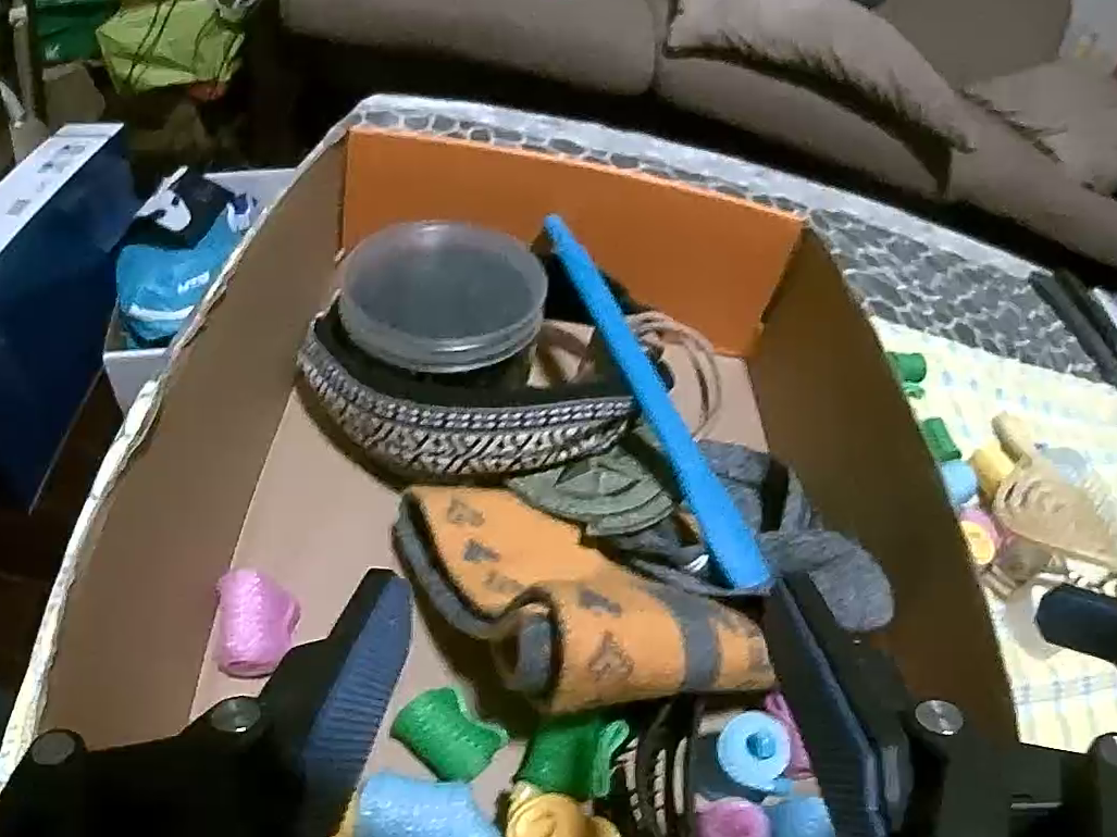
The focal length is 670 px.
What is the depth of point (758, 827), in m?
0.174
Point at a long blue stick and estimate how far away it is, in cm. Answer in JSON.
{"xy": [655, 403], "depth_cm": 25.4}
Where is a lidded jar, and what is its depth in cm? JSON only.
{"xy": [438, 295], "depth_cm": 24.9}
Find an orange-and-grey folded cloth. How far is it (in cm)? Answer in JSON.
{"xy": [594, 610], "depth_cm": 17.0}
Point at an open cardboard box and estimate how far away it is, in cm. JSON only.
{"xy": [178, 460], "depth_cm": 17.1}
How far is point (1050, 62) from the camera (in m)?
1.374
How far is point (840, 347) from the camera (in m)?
0.286
